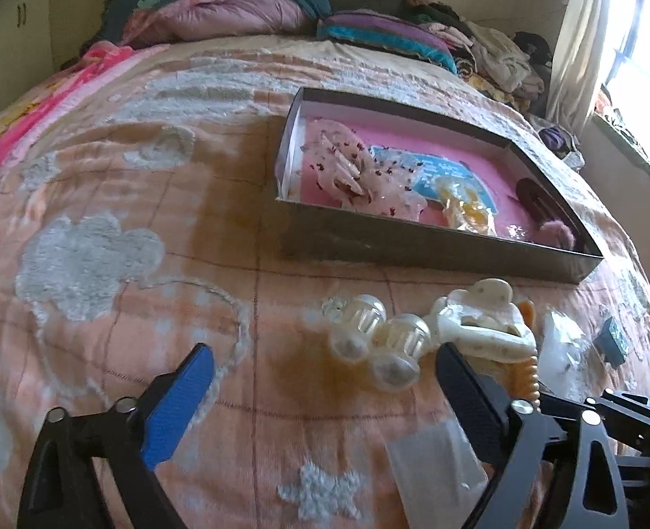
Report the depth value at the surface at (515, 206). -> 25.4 centimeters
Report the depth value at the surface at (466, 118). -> 44.2 centimeters
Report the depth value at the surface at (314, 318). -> 14.3 centimeters
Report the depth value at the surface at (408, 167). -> 20.9 centimeters
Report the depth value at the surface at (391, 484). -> 9.8 centimeters
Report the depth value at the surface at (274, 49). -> 63.1 centimeters
